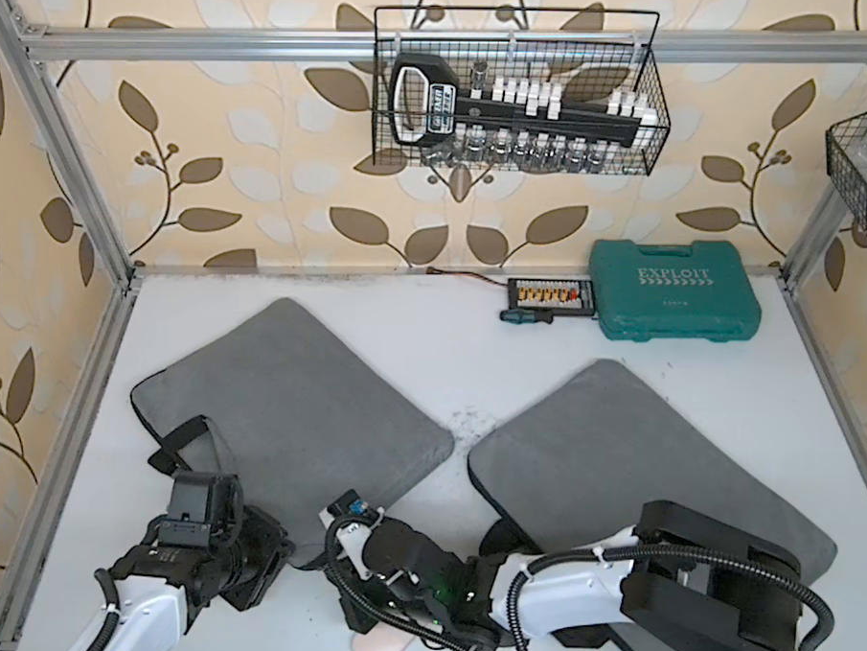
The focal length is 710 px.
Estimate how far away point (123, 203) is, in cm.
116.4
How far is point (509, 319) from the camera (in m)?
1.158
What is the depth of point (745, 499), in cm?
94.1
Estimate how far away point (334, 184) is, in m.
1.133
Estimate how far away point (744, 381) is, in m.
1.095
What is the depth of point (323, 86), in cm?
99.8
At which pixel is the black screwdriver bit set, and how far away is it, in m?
(530, 300), 1.173 m
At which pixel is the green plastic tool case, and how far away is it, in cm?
(703, 291), 114.3 cm
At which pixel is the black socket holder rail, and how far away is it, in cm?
(426, 107), 86.8 cm
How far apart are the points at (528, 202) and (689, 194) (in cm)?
25.8
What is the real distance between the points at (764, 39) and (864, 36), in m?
0.134
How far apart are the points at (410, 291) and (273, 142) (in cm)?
33.4
